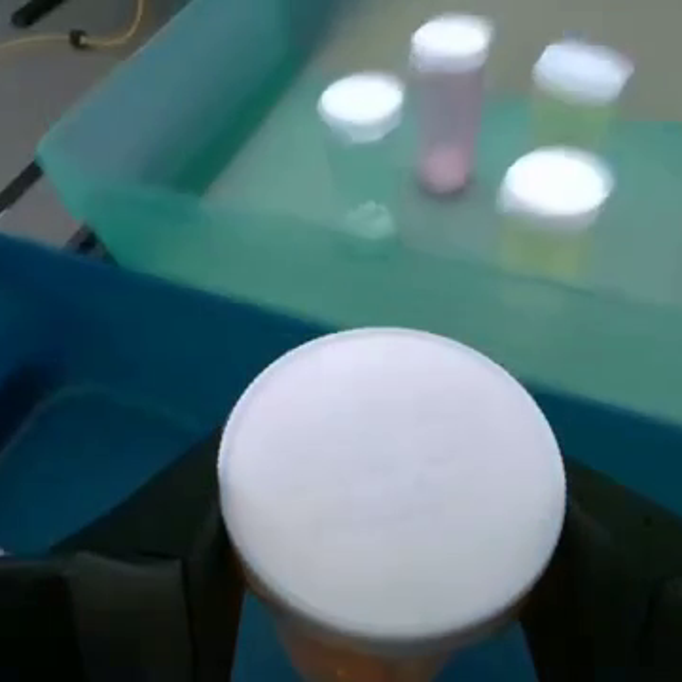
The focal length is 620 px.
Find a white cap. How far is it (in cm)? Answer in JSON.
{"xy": [391, 474], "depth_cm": 7.6}
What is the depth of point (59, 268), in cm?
16.9
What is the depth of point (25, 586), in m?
0.036
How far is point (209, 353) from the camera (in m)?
0.167
